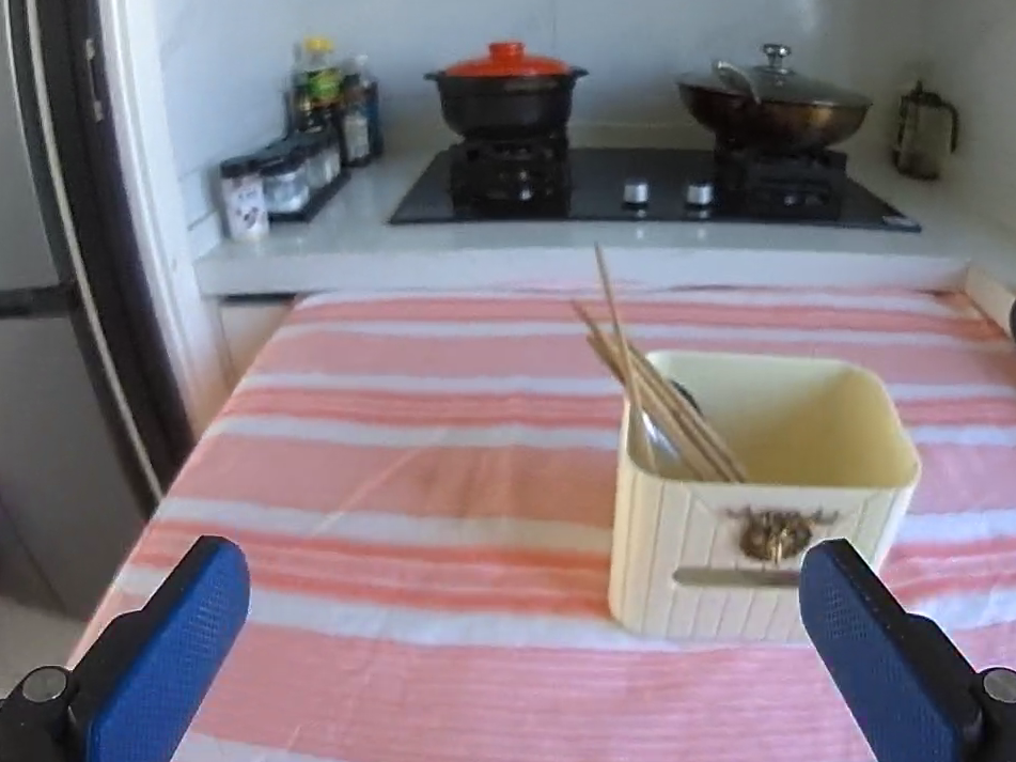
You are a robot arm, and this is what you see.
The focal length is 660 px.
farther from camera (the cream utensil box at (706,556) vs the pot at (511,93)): The pot.
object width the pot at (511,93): 19.9cm.
